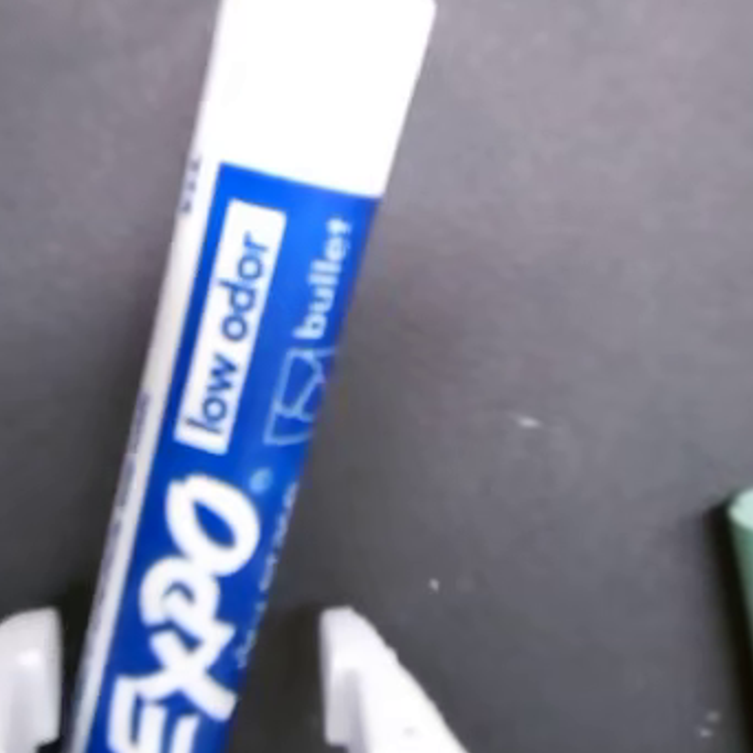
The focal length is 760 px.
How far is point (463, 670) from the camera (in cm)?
8.6
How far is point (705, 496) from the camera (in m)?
0.079
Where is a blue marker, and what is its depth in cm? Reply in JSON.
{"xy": [324, 29], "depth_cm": 5.5}
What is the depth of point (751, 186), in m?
0.074
